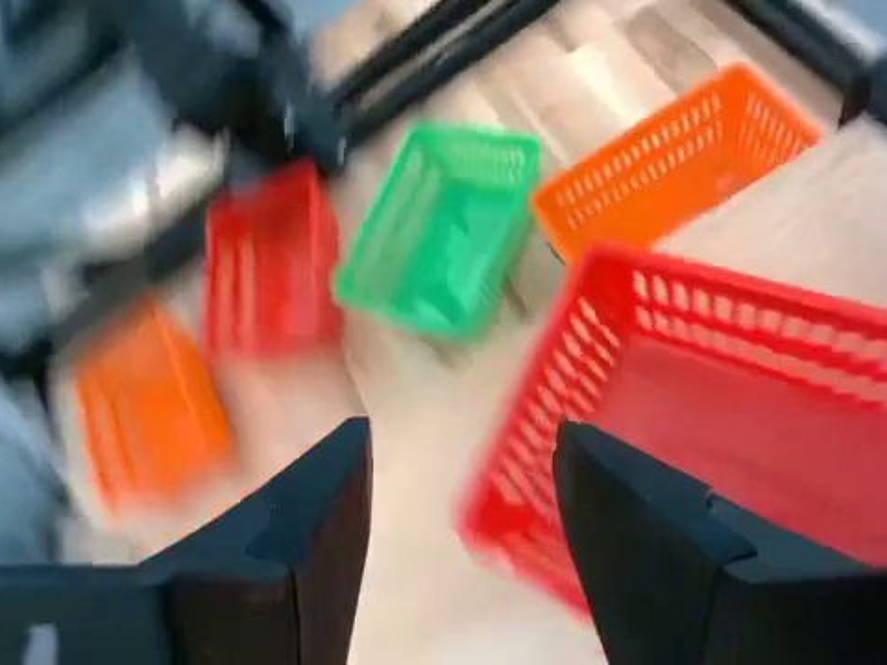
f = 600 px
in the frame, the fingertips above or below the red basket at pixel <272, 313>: Below.
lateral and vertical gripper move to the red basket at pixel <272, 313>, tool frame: Left: 13.5 cm; down: 11.3 cm.
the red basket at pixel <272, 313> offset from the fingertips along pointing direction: 41.1 cm.
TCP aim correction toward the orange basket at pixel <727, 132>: Right: 20.2 cm; up: 4.4 cm.
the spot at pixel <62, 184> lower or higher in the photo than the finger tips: Higher.
